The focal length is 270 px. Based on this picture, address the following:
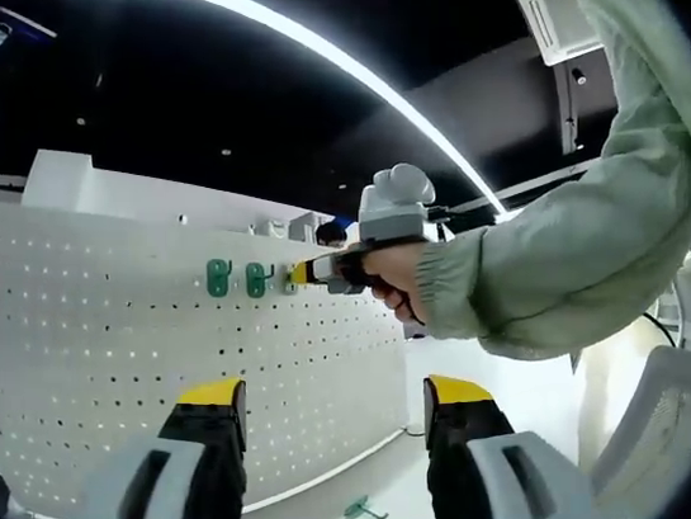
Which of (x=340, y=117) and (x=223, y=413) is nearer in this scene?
(x=223, y=413)

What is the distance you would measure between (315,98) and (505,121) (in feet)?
7.596

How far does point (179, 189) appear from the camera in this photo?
8.084ft

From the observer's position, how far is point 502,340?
179 mm

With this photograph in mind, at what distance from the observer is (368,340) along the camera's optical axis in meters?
0.445

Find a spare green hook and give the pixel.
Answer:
(361, 508)

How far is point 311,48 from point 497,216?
5.489m

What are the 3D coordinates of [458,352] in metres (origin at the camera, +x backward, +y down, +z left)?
(-1.200, 0.460, -0.566)

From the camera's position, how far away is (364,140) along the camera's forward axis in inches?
112.31

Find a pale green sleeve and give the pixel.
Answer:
(581, 250)

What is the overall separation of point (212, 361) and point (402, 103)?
7.421ft

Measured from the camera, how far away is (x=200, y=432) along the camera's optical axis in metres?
0.066

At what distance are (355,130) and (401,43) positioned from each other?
3.816 feet

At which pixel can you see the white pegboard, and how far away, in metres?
(112, 352), 0.174 metres

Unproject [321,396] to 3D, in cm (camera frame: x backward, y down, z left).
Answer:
(-34.9, 19.6, 3.3)

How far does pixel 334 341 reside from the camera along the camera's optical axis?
389mm

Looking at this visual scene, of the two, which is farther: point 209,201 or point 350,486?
point 209,201

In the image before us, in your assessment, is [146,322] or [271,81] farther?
[271,81]

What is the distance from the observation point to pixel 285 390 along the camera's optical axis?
311 millimetres

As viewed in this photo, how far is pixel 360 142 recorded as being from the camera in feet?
9.468
